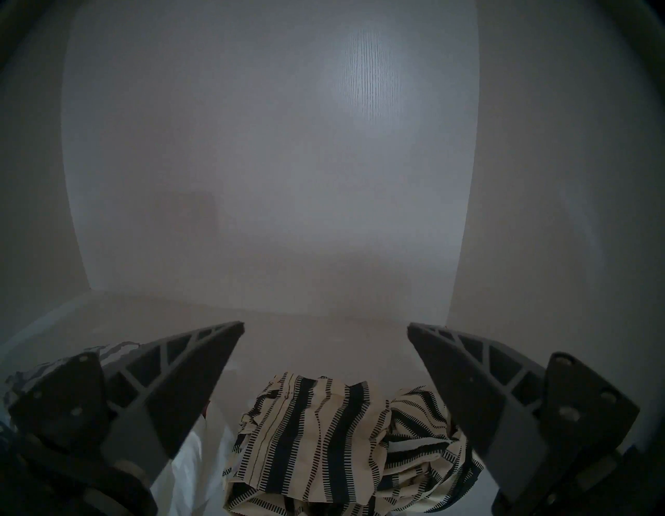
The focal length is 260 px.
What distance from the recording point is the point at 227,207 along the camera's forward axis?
0.50m

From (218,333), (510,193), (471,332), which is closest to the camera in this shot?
(218,333)

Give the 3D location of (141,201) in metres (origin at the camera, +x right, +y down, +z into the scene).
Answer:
(-0.419, -0.118, 0.520)

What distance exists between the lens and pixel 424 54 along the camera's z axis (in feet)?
1.19

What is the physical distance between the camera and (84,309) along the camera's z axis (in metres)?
0.53

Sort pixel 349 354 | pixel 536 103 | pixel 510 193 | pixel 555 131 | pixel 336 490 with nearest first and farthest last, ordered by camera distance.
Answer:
pixel 336 490
pixel 555 131
pixel 536 103
pixel 510 193
pixel 349 354

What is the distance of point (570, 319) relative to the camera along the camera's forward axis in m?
0.18

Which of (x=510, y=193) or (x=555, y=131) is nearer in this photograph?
(x=555, y=131)

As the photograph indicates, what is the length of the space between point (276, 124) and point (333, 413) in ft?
1.45

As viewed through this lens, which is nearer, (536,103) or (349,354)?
(536,103)

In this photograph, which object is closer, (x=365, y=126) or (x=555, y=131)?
(x=555, y=131)

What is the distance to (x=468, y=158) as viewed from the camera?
1.331 feet

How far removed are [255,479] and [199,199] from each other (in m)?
0.49

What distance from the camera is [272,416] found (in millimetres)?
206

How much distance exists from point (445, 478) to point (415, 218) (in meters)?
0.38

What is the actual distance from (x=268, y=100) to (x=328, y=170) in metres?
0.16

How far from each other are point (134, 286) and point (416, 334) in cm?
74.1

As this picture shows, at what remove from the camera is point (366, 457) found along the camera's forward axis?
0.522 ft

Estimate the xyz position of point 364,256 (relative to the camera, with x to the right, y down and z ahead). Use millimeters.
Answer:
(69, 5, 490)

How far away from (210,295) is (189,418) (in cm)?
55.6

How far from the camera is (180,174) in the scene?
48.7 centimetres

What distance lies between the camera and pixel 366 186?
1.466 ft

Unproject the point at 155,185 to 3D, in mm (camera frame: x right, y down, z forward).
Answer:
(-371, -147, 503)
